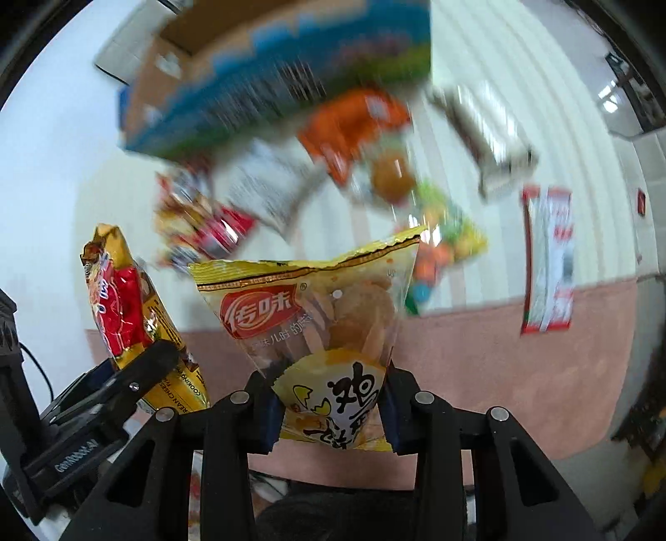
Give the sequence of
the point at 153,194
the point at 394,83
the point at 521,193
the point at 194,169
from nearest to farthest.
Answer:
the point at 521,193
the point at 394,83
the point at 194,169
the point at 153,194

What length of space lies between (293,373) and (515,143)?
0.251m

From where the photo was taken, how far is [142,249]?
32.0 centimetres

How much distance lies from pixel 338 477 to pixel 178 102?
44.4 centimetres

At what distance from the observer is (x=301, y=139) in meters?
0.210

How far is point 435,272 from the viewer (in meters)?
0.199

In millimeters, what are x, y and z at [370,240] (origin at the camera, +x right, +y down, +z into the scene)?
(33, -34, 215)

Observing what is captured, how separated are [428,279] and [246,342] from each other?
166mm

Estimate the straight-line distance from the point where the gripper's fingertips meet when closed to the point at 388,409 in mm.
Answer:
54

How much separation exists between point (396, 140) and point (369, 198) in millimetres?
60

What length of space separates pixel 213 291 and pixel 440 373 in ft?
0.654

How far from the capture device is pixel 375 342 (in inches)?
3.06

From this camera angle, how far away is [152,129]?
7.49 inches

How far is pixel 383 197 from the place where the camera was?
0.684 feet

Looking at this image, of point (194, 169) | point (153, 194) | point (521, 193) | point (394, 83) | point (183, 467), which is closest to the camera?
point (183, 467)

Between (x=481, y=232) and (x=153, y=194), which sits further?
(x=153, y=194)

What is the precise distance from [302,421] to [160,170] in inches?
15.44

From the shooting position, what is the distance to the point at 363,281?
7.2 cm

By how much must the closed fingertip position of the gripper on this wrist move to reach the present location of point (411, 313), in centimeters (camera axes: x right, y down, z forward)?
(6.5, -0.8, 7.7)

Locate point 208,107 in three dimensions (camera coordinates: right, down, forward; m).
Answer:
(-0.123, -0.172, 0.192)

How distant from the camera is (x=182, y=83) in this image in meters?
0.215

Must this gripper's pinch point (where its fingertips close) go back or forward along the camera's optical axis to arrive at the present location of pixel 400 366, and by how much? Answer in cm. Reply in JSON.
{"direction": "forward", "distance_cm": 8.3}

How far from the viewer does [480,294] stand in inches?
7.36

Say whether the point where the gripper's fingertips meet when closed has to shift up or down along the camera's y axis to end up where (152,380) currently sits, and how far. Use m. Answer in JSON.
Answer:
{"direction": "down", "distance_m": 0.023}

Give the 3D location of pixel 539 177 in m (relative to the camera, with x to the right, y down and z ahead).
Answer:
(0.185, -0.092, 0.159)

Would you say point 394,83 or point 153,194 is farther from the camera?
point 153,194
